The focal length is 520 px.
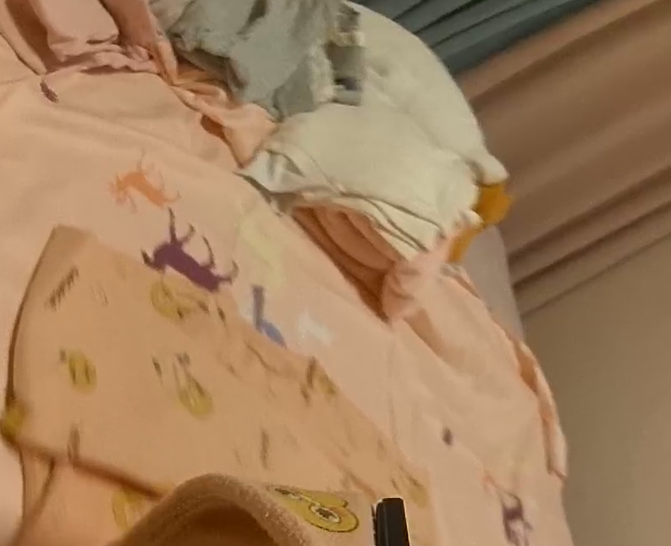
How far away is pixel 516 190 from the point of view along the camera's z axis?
1589 mm

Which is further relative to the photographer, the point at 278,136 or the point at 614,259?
the point at 614,259

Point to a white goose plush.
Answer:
[376,79]

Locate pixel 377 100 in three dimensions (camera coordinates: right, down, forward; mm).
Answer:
(55, -243, 702)

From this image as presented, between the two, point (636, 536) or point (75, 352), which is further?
point (636, 536)

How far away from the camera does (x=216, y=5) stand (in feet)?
1.824

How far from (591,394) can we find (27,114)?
1642 mm

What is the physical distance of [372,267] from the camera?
672 millimetres

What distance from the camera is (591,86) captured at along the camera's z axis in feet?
4.450

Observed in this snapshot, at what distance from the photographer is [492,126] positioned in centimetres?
144.5

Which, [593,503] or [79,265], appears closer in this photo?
[79,265]

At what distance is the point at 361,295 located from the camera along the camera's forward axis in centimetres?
65.9

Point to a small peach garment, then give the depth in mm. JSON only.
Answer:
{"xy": [174, 383], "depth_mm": 300}

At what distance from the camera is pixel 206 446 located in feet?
0.936

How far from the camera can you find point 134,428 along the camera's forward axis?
252 millimetres

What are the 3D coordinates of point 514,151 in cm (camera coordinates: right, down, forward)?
(53.0, -38.5, 150.1)

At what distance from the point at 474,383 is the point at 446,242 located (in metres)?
0.294

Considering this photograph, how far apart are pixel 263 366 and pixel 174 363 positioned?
97 mm

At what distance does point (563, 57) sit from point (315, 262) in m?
1.141
